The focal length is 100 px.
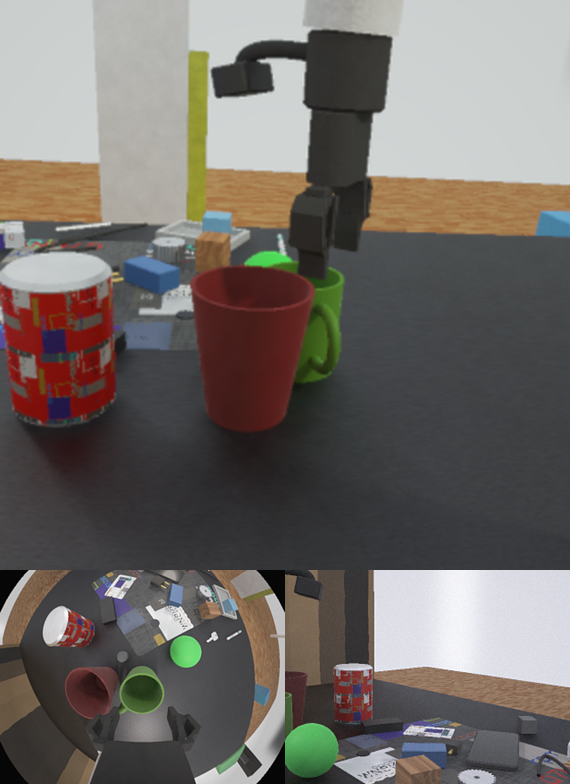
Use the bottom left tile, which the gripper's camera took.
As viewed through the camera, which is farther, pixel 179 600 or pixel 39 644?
pixel 39 644

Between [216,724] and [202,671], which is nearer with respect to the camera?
[202,671]

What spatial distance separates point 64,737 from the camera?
0.950ft

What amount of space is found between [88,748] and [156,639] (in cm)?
50.2

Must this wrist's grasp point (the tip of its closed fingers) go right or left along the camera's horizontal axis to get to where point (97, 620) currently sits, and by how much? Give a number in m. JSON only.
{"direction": "left", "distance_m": 0.115}

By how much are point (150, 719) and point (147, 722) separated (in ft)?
0.05

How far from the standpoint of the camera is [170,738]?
282 millimetres

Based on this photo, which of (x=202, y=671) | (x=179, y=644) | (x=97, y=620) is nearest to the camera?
(x=179, y=644)

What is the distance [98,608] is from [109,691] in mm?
217

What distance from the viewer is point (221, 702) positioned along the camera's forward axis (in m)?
0.25

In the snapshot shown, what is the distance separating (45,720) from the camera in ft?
0.82

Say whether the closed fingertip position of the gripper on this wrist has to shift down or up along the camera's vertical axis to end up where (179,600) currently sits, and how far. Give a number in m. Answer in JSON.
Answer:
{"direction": "up", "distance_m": 0.231}

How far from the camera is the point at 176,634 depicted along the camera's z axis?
0.21 metres

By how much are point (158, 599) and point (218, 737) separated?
0.58 meters

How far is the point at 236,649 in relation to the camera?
0.21 meters

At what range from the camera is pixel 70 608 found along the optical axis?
0.18 metres

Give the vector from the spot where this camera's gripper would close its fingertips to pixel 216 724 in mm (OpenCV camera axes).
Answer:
(297, 134, 137)

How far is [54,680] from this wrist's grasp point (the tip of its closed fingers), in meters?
0.31

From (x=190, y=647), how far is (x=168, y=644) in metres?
0.07

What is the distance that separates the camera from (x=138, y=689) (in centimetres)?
23.4

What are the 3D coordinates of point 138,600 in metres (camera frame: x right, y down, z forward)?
(-0.010, -0.187, 0.186)

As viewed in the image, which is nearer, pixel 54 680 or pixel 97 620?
pixel 97 620

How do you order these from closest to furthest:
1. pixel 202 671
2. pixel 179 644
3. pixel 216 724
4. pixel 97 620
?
1. pixel 179 644
2. pixel 97 620
3. pixel 202 671
4. pixel 216 724

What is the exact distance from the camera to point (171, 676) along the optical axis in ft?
0.76

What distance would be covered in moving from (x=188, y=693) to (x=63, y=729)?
1.682ft

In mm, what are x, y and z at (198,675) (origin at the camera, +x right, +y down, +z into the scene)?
(152, -5, 230)

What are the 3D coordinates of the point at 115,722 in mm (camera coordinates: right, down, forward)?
(-36, 61, 117)
